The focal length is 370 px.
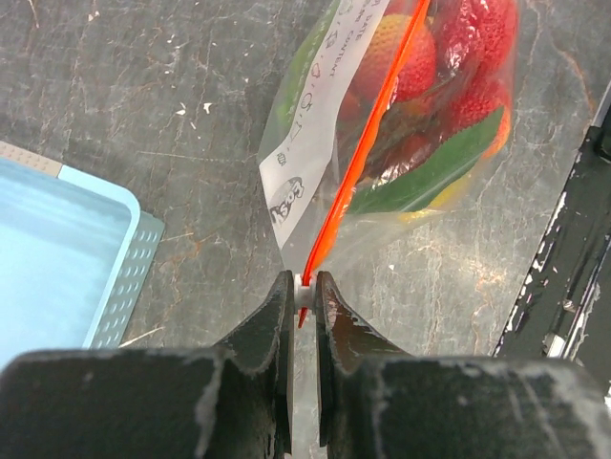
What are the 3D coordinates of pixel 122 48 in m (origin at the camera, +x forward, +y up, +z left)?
(0.356, 0.174, 0.182)

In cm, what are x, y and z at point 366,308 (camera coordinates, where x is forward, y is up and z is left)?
(34.8, -7.4, -5.1)

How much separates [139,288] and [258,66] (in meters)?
0.24

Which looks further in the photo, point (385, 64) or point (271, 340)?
point (385, 64)

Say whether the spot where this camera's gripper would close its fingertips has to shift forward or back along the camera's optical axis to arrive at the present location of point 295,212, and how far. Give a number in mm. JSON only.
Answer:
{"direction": "forward", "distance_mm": 19}

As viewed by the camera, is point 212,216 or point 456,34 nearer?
point 456,34

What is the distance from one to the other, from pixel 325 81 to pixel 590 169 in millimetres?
344

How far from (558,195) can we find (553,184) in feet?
0.04

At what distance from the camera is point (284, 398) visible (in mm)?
82

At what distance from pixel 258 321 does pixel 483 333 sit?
1.062ft

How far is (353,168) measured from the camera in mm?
146

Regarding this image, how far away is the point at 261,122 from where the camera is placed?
357 mm

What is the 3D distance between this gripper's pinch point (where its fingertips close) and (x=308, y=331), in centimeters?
20.8

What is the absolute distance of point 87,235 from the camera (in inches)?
13.27

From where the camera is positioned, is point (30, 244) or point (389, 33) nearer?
point (389, 33)

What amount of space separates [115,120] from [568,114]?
450 millimetres

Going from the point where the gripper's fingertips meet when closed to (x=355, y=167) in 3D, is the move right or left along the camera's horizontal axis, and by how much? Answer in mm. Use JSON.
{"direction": "right", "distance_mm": 20}

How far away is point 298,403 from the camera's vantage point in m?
0.34

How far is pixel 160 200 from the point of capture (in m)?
0.35

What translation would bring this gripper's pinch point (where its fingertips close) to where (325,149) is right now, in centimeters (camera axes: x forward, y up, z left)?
(1.1, 5.3, -0.8)

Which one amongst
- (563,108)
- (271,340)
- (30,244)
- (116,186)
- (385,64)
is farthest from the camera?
(563,108)

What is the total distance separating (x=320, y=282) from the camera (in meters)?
0.13

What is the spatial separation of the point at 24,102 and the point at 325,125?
33.9 cm

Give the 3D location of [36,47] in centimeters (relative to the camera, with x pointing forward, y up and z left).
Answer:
(35.1, 17.3, 26.2)

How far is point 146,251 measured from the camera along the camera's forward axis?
310mm

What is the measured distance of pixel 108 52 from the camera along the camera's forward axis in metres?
0.35

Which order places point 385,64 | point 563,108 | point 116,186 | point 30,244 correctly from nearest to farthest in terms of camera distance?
point 385,64
point 116,186
point 30,244
point 563,108
